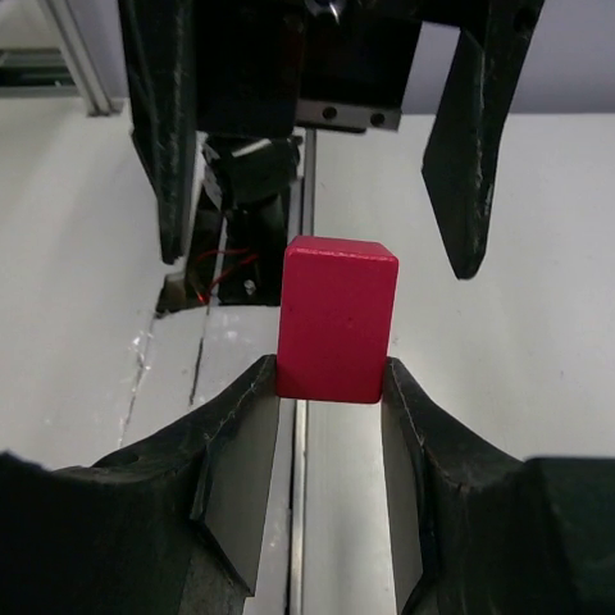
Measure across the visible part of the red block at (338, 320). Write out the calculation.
Physical size ≈ 3.0 cm
Edges: (281, 315), (390, 325)
Size in the image = sqrt((390 - 281)^2 + (325 - 315)^2) = 109 px
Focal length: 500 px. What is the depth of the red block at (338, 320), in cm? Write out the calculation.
Depth = focal length * physical size / size in the image = 500 * 3.0 / 109 = 13.8 cm
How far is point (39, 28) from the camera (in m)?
0.904
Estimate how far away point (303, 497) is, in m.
0.409
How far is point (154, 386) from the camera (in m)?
0.470
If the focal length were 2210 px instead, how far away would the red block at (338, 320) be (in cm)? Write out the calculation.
Depth = focal length * physical size / size in the image = 2210 * 3.0 / 109 = 60.8 cm
